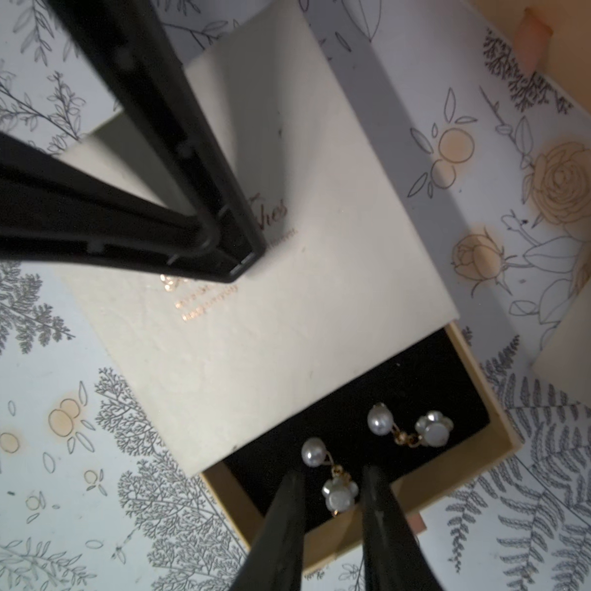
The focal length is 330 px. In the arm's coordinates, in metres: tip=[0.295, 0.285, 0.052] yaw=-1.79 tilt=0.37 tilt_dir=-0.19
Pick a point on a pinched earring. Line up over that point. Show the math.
Pinched earring: pixel (340, 489)
Where the gripper would land: (332, 453)
Error right in the picture ≈ 0.002 m
Error up in the picture ≈ -0.011 m
Picture right, in the arm's axes = (cos(yaw), sin(yaw)) = (cos(-1.79), sin(-1.79)) = (-0.217, -0.976)
Picture up, in the arm's axes = (-sin(yaw), cos(yaw)) = (0.976, -0.217)
Move = error right × picture right + error up × picture up = 0.002 × (-0.217, -0.976) + (-0.011) × (0.976, -0.217) = (-0.011, 0.000) m
Target = tip + move = (0.295, 0.285) + (-0.011, 0.000) = (0.284, 0.285) m
Length of the move = √((-0.011)² + 0.000²) = 0.011 m
Already lined up (within 0.02 m)? 0.011 < 0.02, so yes
